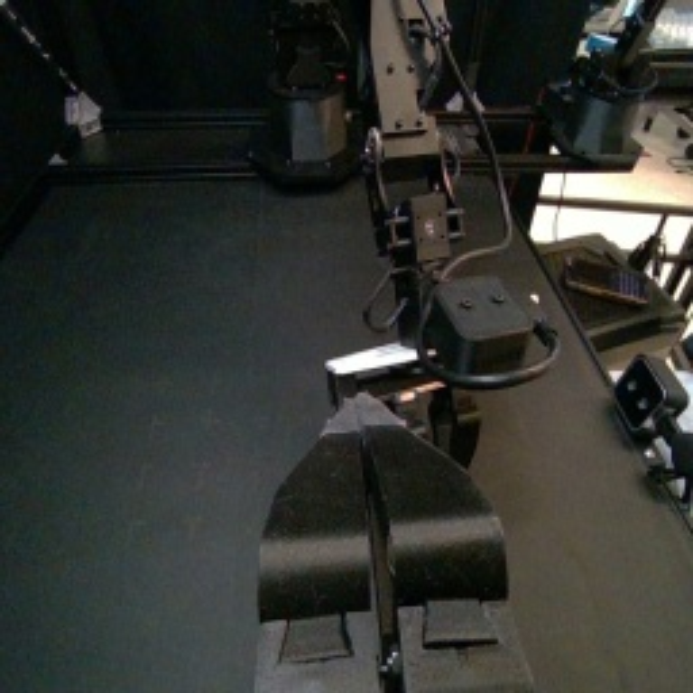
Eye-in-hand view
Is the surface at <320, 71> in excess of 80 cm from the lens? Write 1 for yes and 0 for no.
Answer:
0
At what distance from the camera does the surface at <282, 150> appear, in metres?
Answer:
Estimated at 0.710 m.
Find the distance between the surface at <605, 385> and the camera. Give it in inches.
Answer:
Somewhere near 18.2 in.
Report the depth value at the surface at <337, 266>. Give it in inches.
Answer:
Close to 22.5 in.
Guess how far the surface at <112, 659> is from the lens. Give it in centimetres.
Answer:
Estimated at 29.6 cm.
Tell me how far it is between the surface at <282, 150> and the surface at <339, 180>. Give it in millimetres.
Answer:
Around 107 mm, point to point.
